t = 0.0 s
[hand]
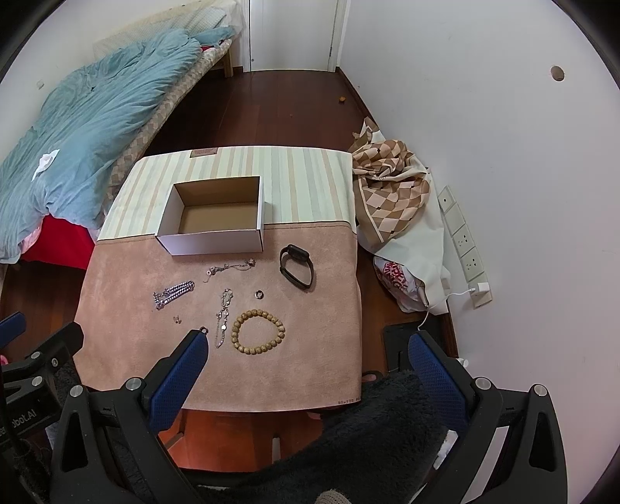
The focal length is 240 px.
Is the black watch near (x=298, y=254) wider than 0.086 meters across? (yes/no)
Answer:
No.
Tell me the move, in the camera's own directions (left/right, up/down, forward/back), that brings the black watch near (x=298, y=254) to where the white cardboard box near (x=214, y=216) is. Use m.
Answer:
Left 0.169 meters, up 0.079 meters, forward 0.048 meters.
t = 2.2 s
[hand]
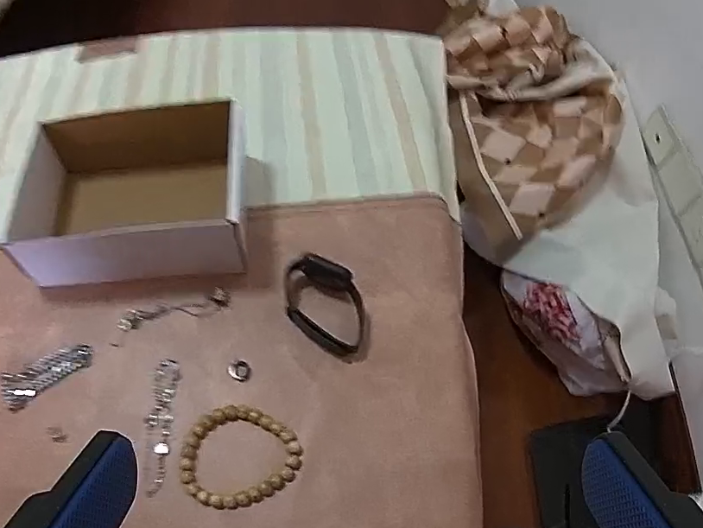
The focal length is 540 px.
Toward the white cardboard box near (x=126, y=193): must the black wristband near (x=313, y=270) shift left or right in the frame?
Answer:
Left.
